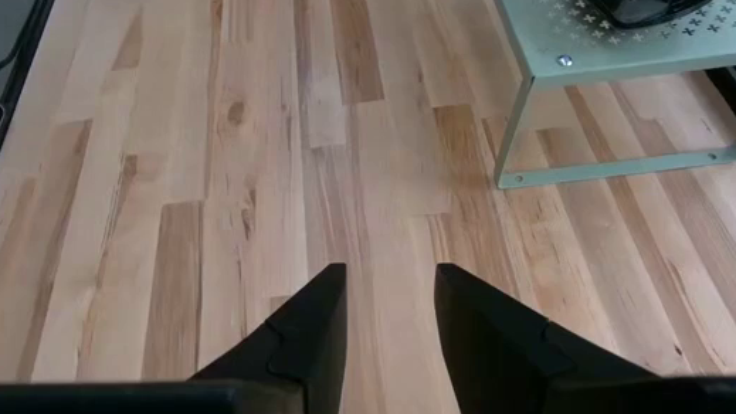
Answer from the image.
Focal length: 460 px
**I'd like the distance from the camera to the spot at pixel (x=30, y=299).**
372 millimetres.

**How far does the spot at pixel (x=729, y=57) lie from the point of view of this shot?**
Depth: 292 millimetres.

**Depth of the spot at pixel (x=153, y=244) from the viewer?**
Somewhere near 392 millimetres.

